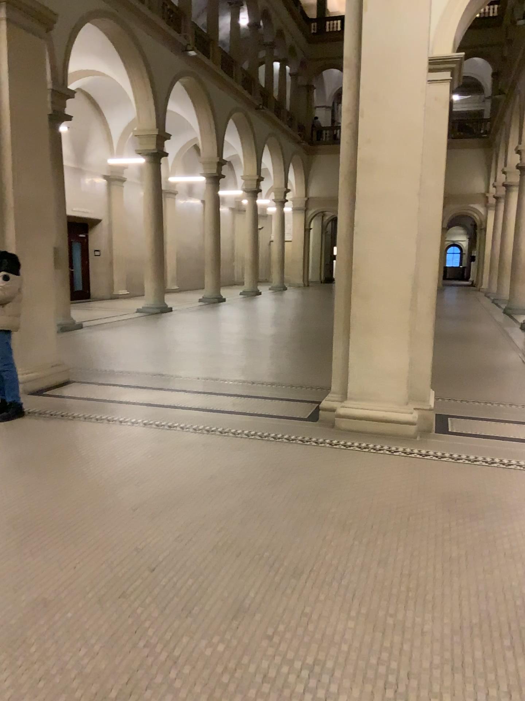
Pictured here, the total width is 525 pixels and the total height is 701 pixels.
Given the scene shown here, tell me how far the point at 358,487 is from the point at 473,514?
75 cm

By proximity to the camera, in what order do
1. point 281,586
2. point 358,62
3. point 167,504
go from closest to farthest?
point 281,586
point 167,504
point 358,62

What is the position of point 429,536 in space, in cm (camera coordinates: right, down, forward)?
(94, 108, 325)

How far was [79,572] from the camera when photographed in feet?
9.32

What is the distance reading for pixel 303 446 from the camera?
189 inches

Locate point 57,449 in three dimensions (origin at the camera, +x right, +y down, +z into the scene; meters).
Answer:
(-1.61, 0.84, 4.60)

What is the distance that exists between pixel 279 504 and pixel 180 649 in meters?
1.44

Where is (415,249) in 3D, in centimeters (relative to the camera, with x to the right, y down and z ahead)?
(132, -80, 497)

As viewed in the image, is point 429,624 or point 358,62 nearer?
point 429,624

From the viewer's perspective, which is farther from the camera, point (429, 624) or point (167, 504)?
point (167, 504)

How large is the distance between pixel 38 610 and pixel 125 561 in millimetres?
501

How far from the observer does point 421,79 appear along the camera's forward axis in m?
4.70

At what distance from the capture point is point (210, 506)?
3.60 meters

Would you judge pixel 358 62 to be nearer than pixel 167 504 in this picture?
No

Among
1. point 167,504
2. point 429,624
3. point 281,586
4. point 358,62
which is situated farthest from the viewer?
point 358,62

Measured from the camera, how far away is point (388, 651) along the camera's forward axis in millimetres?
2307

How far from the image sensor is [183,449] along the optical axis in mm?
4680

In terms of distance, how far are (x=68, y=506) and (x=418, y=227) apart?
11.5ft

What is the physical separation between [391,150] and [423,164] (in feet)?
0.99

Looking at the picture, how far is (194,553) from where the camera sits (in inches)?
120

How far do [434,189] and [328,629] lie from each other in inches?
149

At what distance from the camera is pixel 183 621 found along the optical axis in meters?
2.47

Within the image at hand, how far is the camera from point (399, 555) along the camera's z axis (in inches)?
120
